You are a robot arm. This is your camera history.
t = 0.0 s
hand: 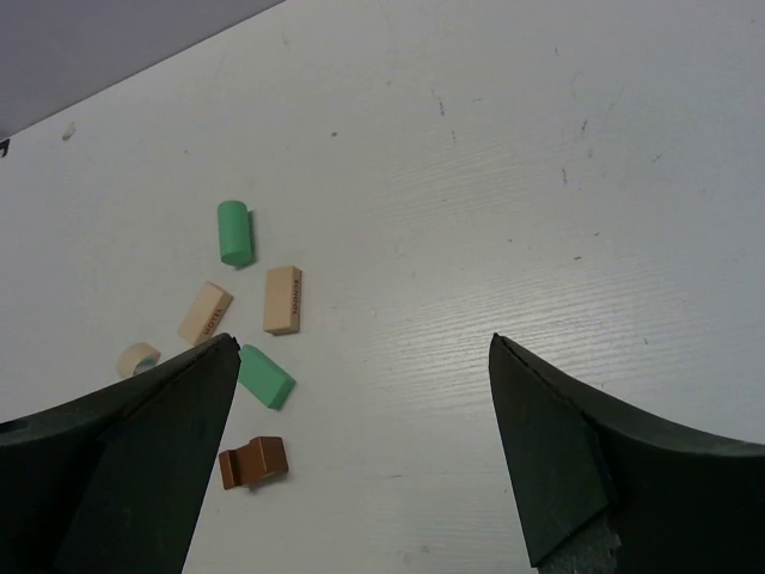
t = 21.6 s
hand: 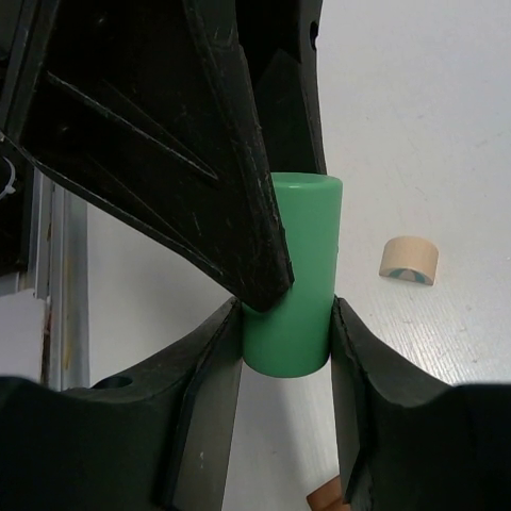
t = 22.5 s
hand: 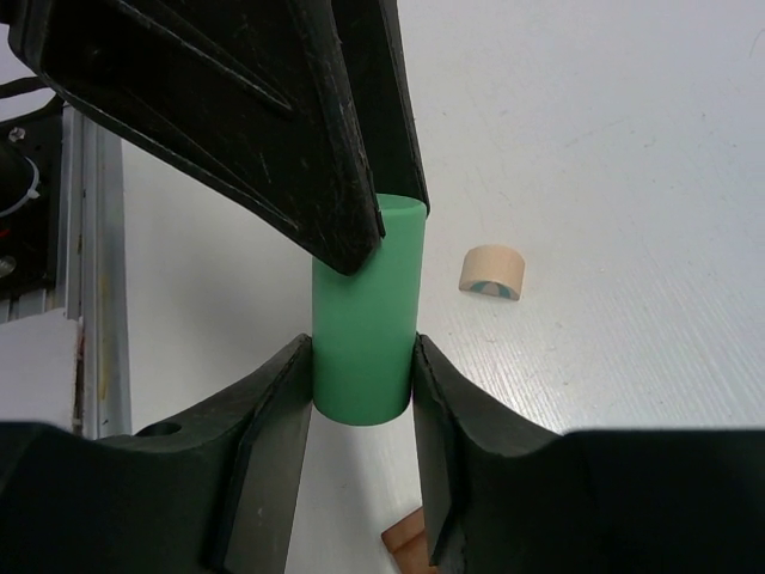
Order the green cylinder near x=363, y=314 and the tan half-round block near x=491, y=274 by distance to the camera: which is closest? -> Depth-wise, of the green cylinder near x=363, y=314 and the tan half-round block near x=491, y=274, the nearer is the green cylinder.
